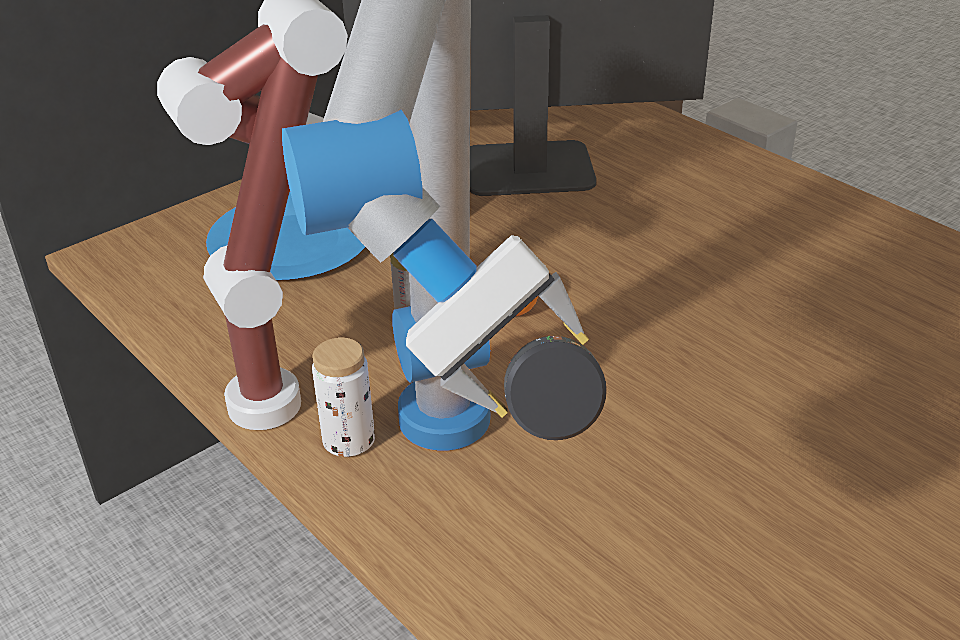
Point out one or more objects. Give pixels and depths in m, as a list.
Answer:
- jar [343, 396]: 1.259 m
- monitor [571, 70]: 1.781 m

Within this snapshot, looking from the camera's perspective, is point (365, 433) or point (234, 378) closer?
point (365, 433)

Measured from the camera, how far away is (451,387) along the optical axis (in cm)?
89.8

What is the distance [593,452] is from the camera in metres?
1.32

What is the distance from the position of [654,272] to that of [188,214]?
2.529 ft

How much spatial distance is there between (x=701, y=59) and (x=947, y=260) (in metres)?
0.51

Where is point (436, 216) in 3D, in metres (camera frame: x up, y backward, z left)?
(0.108, -1.131, 0.046)

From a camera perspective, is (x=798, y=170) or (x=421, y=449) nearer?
(x=421, y=449)

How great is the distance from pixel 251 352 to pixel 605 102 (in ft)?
2.67

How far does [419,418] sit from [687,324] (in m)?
0.43

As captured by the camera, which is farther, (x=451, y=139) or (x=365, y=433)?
(x=365, y=433)

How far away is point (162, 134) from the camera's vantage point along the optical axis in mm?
1878

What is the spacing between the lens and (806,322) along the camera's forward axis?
5.001 ft

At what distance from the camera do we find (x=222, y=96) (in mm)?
1160

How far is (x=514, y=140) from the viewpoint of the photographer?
182.9 cm

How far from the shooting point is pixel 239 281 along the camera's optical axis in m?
1.23

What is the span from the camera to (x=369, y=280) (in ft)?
5.34

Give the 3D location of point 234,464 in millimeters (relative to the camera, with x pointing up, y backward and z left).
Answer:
(-300, -2244, 510)
